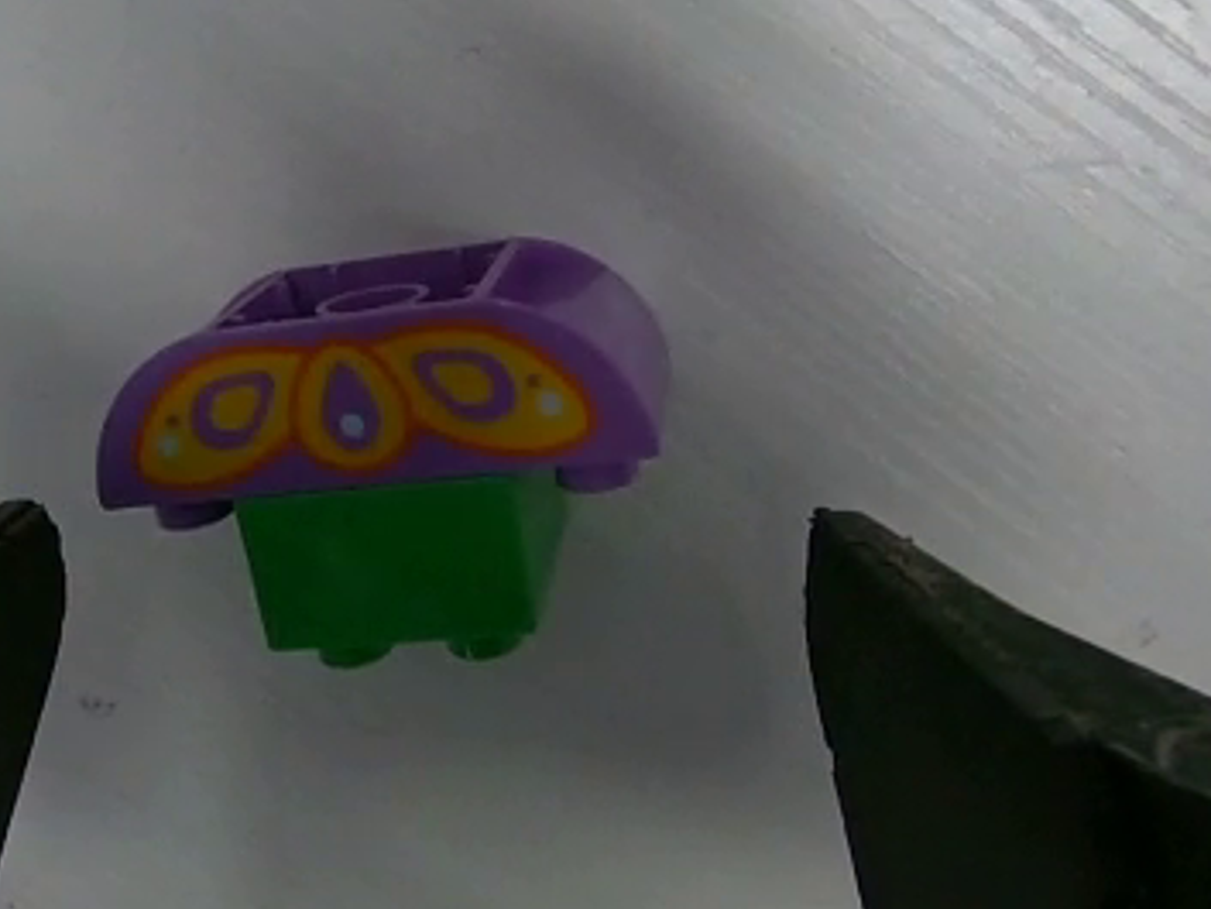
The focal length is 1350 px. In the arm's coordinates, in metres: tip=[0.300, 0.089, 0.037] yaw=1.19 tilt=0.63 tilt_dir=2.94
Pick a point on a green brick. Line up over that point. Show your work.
Green brick: pixel (358, 571)
Spot straight below the gripper: (426, 538)
Error right in the image ≈ -0.008 m
Error up in the image ≈ -0.004 m
Image right, in the arm's axes = (cos(yaw), sin(yaw)) = (cos(1.19), sin(1.19)) = (0.372, 0.928)
Image up, in the arm's axes = (-sin(yaw), cos(yaw)) = (-0.928, 0.372)
Move = error right · image right + error up · image up = -0.008 · (0.372, 0.928) + (-0.004) · (-0.928, 0.372) = (0.001, -0.009) m
Goal = tip + move = (0.300, 0.089) + (0.001, -0.009) = (0.301, 0.080) m
Length of the move = √(0.001² + (-0.009)²) = 0.009 m
Lined up before moving (within 0.02 m)? 0.009 < 0.02, so yes
